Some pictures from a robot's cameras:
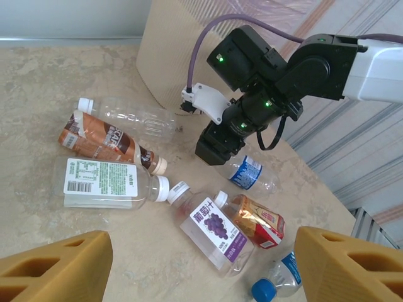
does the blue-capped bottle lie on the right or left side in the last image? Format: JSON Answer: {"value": "right"}
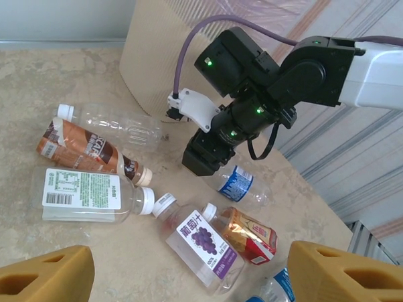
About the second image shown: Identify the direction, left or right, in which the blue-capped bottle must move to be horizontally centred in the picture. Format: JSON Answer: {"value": "left"}
